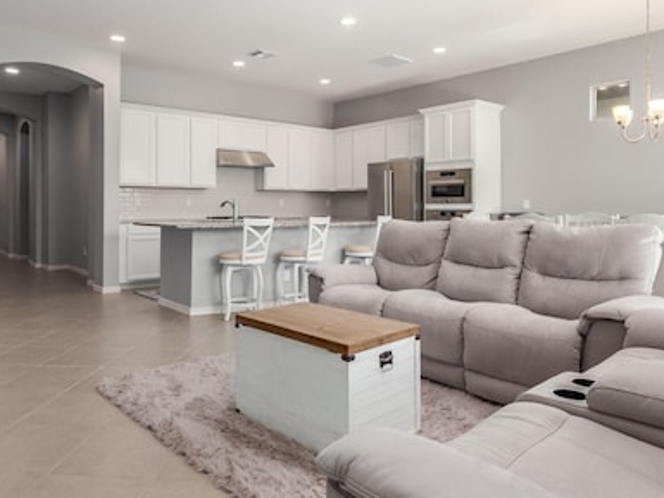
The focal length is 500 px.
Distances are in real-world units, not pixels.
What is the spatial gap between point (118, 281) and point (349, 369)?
4.93 m

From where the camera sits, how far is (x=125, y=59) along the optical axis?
6167mm

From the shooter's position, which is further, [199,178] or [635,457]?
[199,178]

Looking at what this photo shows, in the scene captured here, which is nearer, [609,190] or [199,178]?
[609,190]

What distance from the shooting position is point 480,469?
935 mm

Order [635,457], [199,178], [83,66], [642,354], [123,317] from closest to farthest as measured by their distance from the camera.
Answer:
1. [635,457]
2. [642,354]
3. [123,317]
4. [83,66]
5. [199,178]

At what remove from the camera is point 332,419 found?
214 cm

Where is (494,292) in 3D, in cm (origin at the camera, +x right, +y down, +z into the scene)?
(98, 25, 321)

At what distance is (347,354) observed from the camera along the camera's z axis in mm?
2048

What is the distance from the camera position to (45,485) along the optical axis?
1945 mm

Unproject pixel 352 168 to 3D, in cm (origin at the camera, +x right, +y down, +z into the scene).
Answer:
(33, -138, 840)

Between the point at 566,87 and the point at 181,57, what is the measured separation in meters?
4.78

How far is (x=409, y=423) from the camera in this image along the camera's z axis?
238cm

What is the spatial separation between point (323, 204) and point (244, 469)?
7.25 m

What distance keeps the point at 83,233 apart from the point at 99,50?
2.94m

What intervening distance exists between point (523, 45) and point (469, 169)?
1604mm

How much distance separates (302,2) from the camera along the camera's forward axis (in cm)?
447

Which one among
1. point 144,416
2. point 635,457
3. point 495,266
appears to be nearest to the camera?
point 635,457

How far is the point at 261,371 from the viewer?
2.44 meters

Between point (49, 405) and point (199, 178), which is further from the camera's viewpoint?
point (199, 178)

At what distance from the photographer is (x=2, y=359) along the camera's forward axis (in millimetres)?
3373

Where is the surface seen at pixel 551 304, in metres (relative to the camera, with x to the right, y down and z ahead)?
(1.22, 0.30, 2.98)

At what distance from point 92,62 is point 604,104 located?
6.07 m
